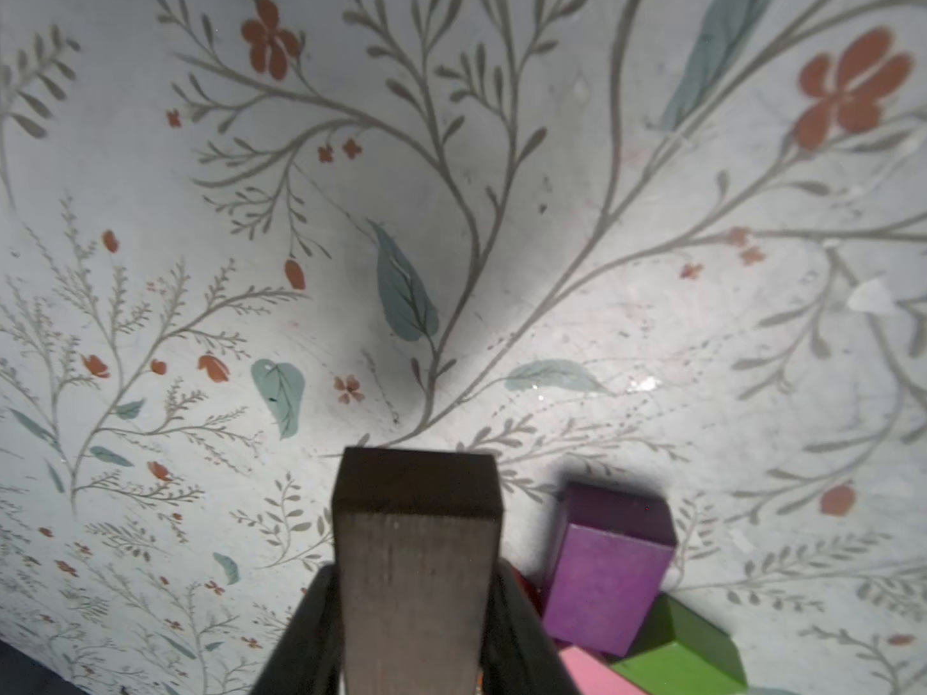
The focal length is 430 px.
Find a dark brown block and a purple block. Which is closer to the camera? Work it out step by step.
Dark brown block: at (416, 502), depth ~ 7.4 cm
Purple block: at (616, 542), depth ~ 11.9 cm
Comparison: 7.4 < 11.9
Closer to the camera: dark brown block
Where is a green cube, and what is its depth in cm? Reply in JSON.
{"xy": [684, 664], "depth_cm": 13.8}
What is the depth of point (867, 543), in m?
0.114
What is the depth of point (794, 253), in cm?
8.5
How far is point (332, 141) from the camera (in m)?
0.098
